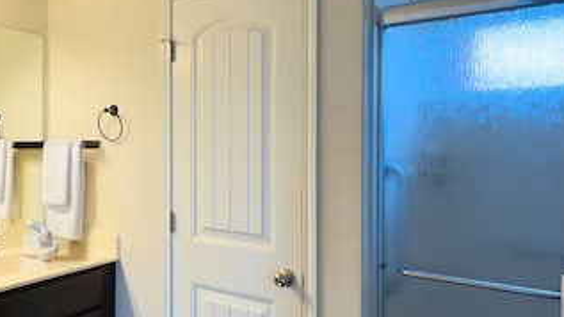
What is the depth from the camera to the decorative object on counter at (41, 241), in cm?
223.0
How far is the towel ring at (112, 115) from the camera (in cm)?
219.9
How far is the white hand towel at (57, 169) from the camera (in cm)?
223.0
